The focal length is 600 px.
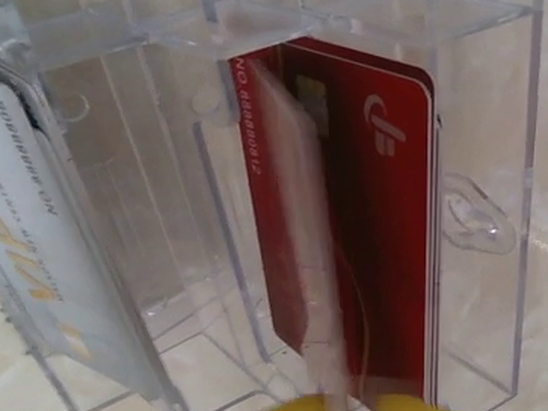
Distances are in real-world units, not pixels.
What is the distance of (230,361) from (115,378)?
0.247 ft

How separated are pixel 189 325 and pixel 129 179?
0.061 m

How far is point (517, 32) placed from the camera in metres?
0.227

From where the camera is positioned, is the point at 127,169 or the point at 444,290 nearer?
the point at 127,169

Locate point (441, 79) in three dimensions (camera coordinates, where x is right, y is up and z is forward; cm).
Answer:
(6.3, 4.8, 21.9)

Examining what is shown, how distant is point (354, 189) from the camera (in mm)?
106

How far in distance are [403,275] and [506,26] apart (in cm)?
16.1

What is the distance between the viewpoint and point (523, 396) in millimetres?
372

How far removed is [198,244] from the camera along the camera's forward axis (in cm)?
19.8

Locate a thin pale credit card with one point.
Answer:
(307, 222)

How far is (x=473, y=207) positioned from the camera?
262mm

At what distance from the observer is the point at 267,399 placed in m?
0.250

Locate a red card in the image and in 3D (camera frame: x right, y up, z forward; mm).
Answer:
[390,207], at (20, 0, 100)

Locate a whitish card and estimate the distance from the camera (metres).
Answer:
(20,237), 0.141 metres

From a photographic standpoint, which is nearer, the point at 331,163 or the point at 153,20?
the point at 331,163

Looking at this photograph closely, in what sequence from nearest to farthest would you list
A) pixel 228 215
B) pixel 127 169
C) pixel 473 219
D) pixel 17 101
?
1. pixel 17 101
2. pixel 127 169
3. pixel 228 215
4. pixel 473 219

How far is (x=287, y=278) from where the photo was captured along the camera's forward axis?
13.2 centimetres

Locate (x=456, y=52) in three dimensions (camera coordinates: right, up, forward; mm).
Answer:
(69, 58, 216)

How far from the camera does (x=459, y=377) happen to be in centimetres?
31.9
